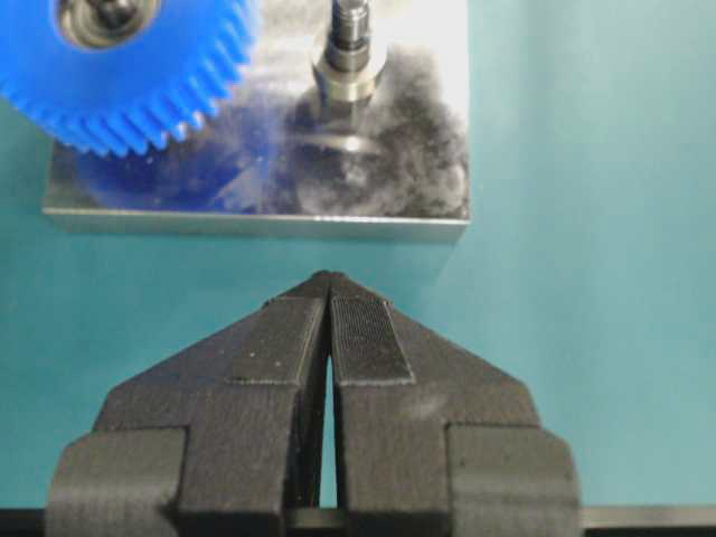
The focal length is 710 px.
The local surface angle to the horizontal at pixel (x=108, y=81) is 13 degrees.
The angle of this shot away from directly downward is 15 degrees.
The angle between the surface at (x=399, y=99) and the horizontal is 0 degrees.
